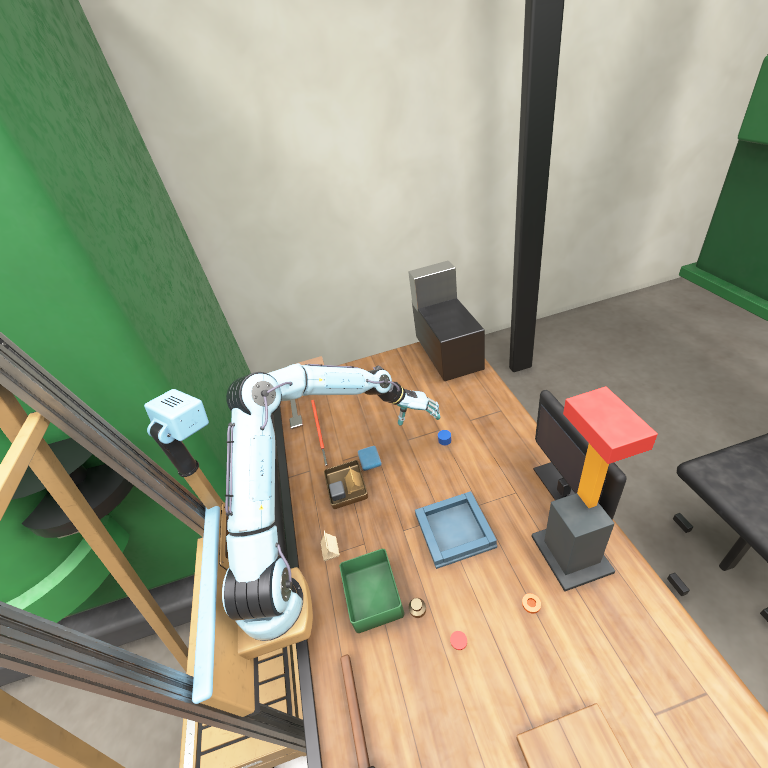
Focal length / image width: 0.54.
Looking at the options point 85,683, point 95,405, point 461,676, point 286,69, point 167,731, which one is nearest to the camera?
point 85,683

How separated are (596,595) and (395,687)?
529 mm

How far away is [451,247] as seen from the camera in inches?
111.69

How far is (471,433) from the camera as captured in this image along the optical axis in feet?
4.916

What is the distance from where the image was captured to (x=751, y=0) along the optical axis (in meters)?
2.405

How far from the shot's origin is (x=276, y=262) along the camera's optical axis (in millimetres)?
2593

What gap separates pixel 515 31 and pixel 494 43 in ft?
0.395

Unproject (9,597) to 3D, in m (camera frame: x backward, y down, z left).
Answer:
(-1.355, 0.679, 1.191)

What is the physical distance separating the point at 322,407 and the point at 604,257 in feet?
8.675

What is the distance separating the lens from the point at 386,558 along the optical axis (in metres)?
1.178

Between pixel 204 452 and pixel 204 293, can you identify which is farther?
pixel 204 293

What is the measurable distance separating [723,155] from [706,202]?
1.034 ft

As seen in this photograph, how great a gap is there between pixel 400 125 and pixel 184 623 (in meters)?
2.743

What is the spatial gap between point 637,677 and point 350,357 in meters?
2.521

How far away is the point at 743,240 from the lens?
239.4cm

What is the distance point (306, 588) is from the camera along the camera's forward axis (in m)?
1.035

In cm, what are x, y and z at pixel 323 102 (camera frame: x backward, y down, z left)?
(-216.7, -143.2, 30.8)

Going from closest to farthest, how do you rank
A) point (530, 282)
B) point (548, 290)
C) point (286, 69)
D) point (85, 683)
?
1. point (85, 683)
2. point (286, 69)
3. point (530, 282)
4. point (548, 290)

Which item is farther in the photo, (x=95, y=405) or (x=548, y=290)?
(x=548, y=290)

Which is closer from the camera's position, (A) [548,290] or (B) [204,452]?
(B) [204,452]

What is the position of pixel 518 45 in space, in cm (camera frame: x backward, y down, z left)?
(-224.0, -178.0, -70.7)

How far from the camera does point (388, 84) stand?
86.35 inches

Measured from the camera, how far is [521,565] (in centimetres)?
112.7
